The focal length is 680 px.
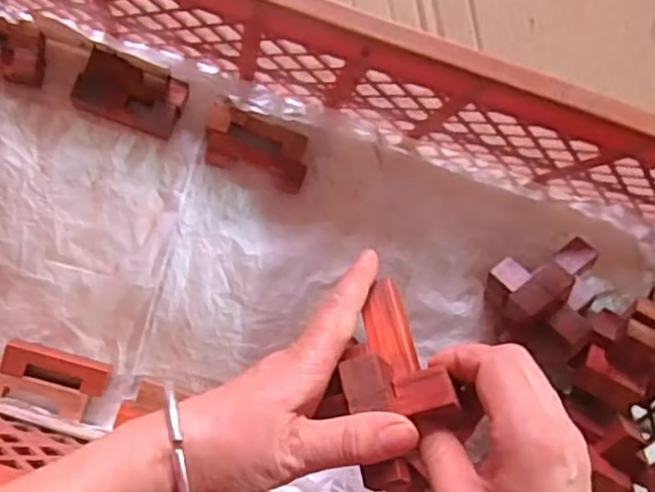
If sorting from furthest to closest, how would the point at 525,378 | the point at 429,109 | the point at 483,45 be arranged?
the point at 483,45
the point at 429,109
the point at 525,378

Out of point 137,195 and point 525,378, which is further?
point 137,195

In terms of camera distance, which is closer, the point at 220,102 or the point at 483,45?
the point at 220,102

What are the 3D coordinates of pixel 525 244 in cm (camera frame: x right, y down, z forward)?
(15.8, 0.0, 57.7)

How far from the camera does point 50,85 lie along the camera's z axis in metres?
0.52

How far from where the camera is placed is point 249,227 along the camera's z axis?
21.24 inches

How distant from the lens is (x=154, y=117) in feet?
1.73

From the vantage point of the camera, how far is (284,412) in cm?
34.4

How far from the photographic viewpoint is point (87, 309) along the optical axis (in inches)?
20.13

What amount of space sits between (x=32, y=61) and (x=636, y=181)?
1.487 ft

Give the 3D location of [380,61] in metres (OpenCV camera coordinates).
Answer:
(0.030, -0.112, 0.422)

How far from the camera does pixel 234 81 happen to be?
1.683ft

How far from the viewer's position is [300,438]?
1.113 ft

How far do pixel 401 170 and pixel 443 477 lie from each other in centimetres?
27.6

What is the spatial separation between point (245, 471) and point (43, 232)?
27.6 centimetres

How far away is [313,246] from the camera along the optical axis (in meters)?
0.55

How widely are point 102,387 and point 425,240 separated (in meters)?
0.28

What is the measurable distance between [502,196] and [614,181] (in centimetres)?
8.9

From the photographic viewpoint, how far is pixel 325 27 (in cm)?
40.3

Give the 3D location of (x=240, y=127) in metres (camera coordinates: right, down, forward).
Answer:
(-0.070, -0.092, 0.527)

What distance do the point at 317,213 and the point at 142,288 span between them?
0.15 m

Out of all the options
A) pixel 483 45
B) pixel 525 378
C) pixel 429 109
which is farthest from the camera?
pixel 483 45
